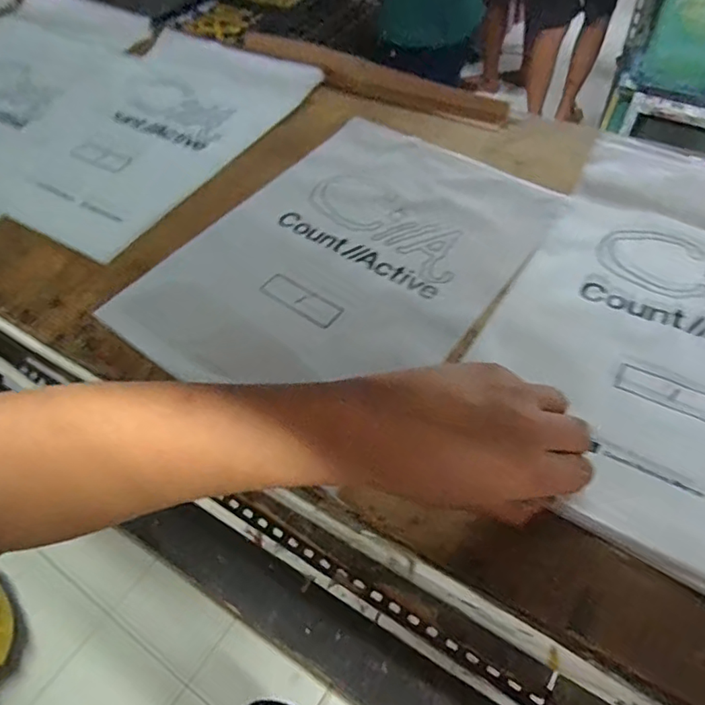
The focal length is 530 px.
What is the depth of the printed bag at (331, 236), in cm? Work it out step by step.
Endpoints: (96, 316), (562, 198)
True size ≈ 42.5 cm
Apparent size = √((562 - 96)² + (316 - 198)²) = 481 px
Depth = focal length · true size / apparent size = 530 · 42.5 / 481 = 46.8 cm
